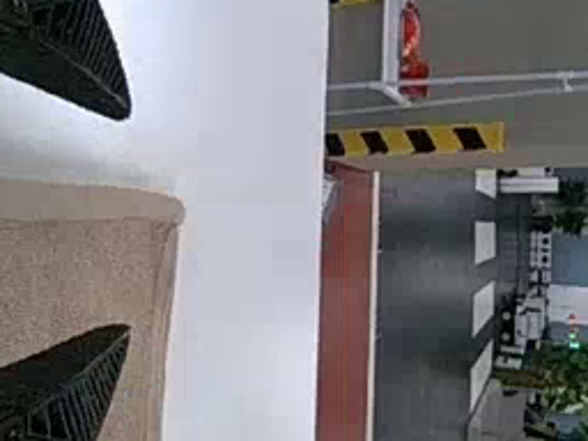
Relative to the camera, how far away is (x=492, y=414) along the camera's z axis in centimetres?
719.6

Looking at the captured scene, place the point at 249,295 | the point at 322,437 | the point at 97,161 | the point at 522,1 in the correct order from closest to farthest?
the point at 97,161 → the point at 249,295 → the point at 522,1 → the point at 322,437

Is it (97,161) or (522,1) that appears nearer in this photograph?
(97,161)

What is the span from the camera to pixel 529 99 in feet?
5.602

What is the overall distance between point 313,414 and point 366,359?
267.5 centimetres

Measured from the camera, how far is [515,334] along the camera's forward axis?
8.528 meters

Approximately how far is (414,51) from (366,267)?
1.503 meters

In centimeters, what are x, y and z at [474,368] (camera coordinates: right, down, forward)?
(231.0, 189.6, 624.3)

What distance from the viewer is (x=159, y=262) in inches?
10.84

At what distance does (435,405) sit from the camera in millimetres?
4506

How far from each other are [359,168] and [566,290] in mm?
12314

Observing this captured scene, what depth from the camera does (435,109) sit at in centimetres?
186.4

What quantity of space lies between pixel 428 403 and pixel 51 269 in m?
4.545

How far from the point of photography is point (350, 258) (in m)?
2.725

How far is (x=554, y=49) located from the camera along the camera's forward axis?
5.501 ft

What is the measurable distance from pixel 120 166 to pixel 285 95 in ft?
0.583

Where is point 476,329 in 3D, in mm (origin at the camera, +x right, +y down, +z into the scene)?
(2408, 1437, 6433)

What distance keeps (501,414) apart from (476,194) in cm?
388.4

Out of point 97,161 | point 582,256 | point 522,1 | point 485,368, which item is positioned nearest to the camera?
point 97,161

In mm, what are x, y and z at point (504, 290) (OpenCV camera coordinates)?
(3809, 1268, 8816)

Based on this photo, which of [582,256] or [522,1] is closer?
[522,1]

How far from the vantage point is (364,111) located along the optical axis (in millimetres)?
1983

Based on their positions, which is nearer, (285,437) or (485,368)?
(285,437)
